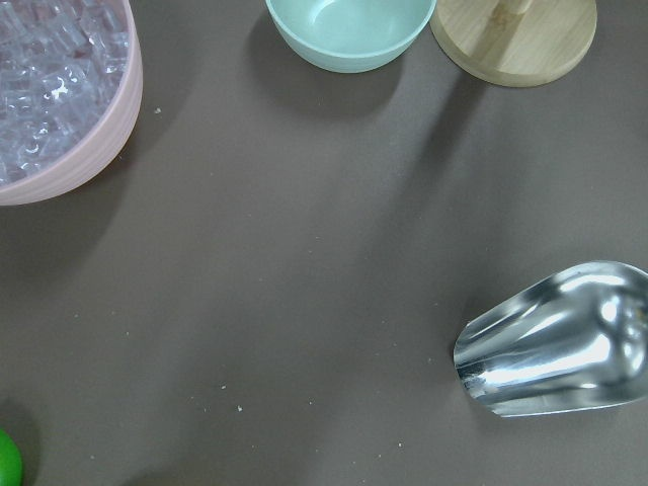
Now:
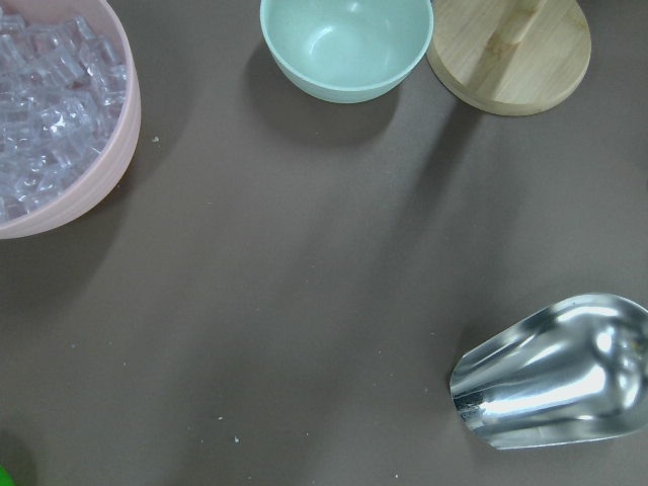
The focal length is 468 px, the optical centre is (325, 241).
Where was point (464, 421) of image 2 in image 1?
[467, 390]
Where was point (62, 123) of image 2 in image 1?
[63, 89]
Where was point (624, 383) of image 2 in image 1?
[629, 352]
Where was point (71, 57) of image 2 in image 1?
[72, 25]
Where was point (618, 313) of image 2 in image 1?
[624, 281]
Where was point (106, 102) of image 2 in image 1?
[108, 70]
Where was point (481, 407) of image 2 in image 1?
[482, 377]
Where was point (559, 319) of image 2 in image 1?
[563, 288]
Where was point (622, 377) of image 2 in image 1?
[627, 346]
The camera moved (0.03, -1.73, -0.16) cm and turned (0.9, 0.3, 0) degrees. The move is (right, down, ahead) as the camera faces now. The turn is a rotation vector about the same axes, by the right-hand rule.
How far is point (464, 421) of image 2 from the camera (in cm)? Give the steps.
In image 1: (467, 390)
Lens distortion: small
Without the rotation = (467, 390) rotated by (-0.9, -0.3, 0) degrees = (465, 398)
Parallax in y = 398 − 421 = -23 px
Pixels from centre = 398 − 241 = 157 px
Depth = (focal length × move down − pixels from centre × move ahead) / parallax = (468 × (-1.73) − 157 × (-0.16)) / (-23) = (-809.64 − (-25.12)) / (-23) = -784.52 / (-23) = 34.1 cm
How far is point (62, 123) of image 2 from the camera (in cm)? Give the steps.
In image 1: (63, 89)
Lens distortion: small
Without the rotation = (63, 89) rotated by (-0.9, -0.3, 0) degrees = (61, 97)
Parallax in y = 97 − 123 = -26 px
Pixels from centre = 97 − 241 = -144 px
Depth = (focal length × move down − pixels from centre × move ahead) / parallax = (468 × (-1.73) − (-144) × (-0.16)) / (-26) = (-809.64 − 23.04) / (-26) = -832.68 / (-26) = 32.0 cm
